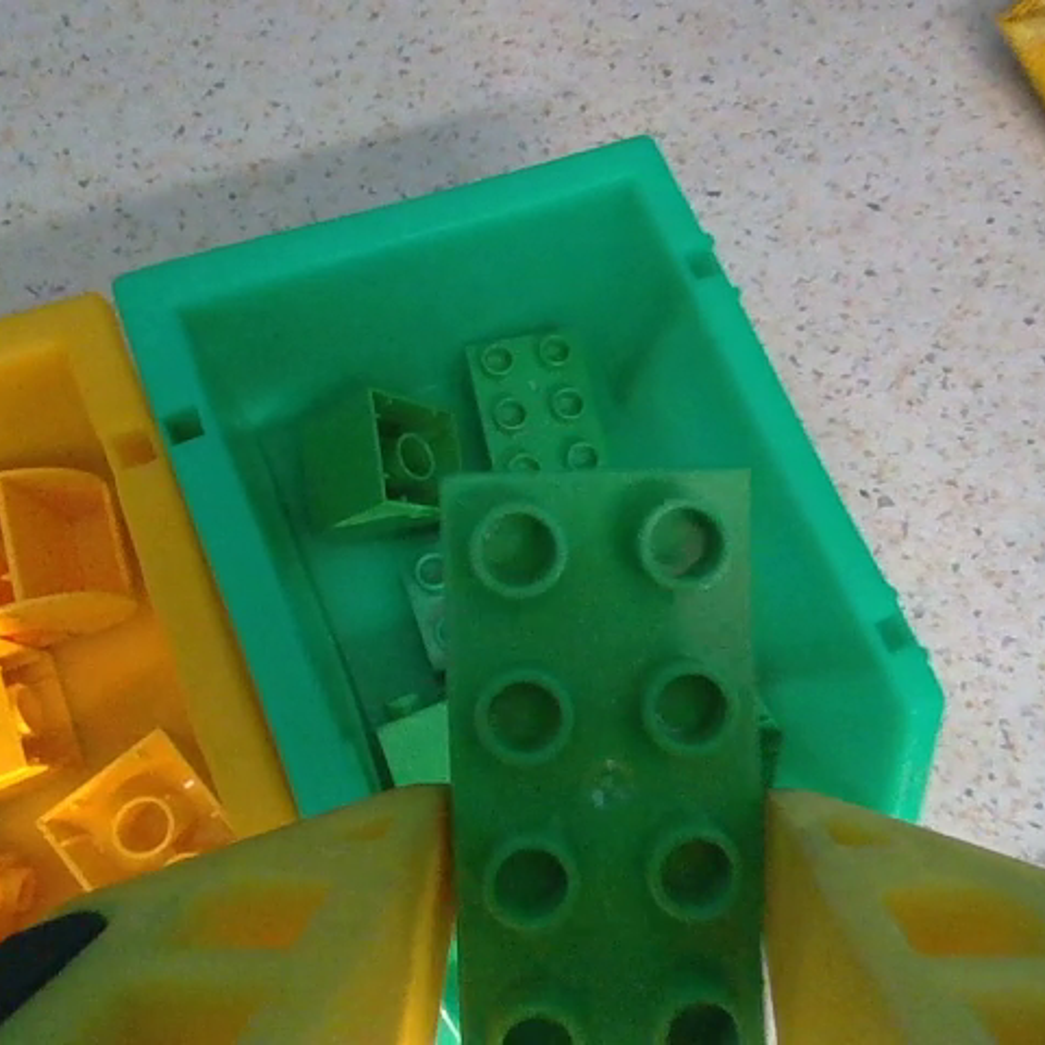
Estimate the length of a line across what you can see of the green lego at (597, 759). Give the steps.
Real size ≈ 3.0 cm
Edges: (451, 765), (757, 754)
Size in pixels = √((757 - 451)² + (765 - 754)²) = 306 px
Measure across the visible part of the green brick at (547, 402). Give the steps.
Real size ≈ 3.1 cm
Edges: (481, 416), (592, 394)
Size in pixels = √((592 - 481)² + (416 - 394)²) = 113 px
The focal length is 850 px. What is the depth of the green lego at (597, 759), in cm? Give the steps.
Distance = focal length × real size / size in pixels = 850 × 3.0 / 306 = 8.3 cm
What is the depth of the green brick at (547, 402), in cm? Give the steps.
Distance = focal length × real size / size in pixels = 850 × 3.1 / 113 = 23.3 cm
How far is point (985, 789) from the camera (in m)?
0.247
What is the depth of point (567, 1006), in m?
0.082
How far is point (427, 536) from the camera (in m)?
0.235
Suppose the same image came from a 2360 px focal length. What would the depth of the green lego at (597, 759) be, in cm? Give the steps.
Distance = focal length × real size / size in pixels = 2360 × 3.0 / 306 = 23.1 cm
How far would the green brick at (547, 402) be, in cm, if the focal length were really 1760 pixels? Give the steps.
Distance = focal length × real size / size in pixels = 1760 × 3.1 / 113 = 48.3 cm
